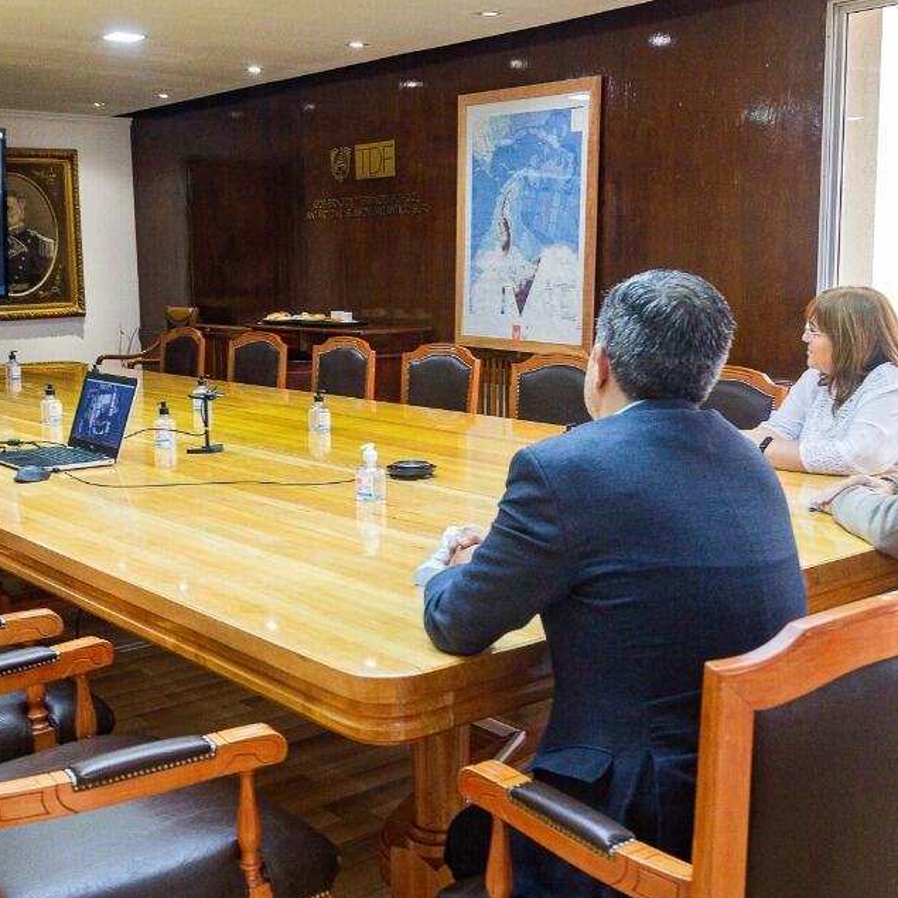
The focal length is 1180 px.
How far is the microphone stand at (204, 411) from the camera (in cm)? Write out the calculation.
Opposite edges: (205, 376), (204, 454)
True size ≈ 23.1 cm
Apparent size = sqrt((205 - 204)^2 + (454 - 376)^2) = 78 px
Depth = focal length * true size / apparent size = 1180 * 23.1 / 78 = 349.5 cm
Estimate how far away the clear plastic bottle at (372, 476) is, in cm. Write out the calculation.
Opposite edges: (372, 443), (368, 502)
True size ≈ 13.3 cm
Apparent size = sqrt((372 - 368)^2 + (502 - 443)^2) = 59 px
Depth = focal length * true size / apparent size = 1180 * 13.3 / 59 = 266.0 cm
